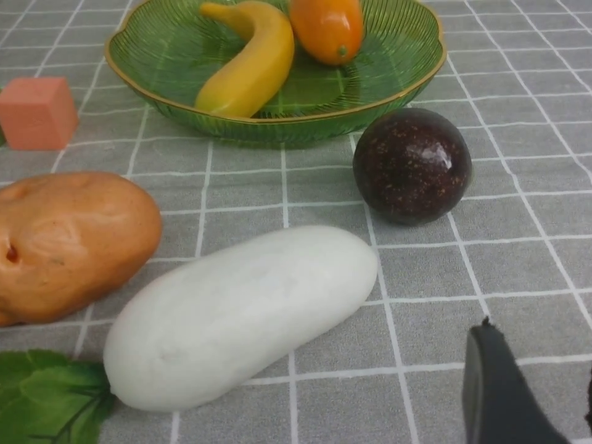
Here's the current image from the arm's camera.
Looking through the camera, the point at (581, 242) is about 0.303 metres away.
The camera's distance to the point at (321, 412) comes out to 0.235 metres.
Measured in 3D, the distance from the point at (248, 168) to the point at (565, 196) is 0.199 metres.
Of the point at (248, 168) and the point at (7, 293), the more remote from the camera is the point at (248, 168).
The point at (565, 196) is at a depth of 0.333 metres.
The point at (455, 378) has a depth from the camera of 0.244 metres.
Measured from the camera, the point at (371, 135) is 0.302 metres away.
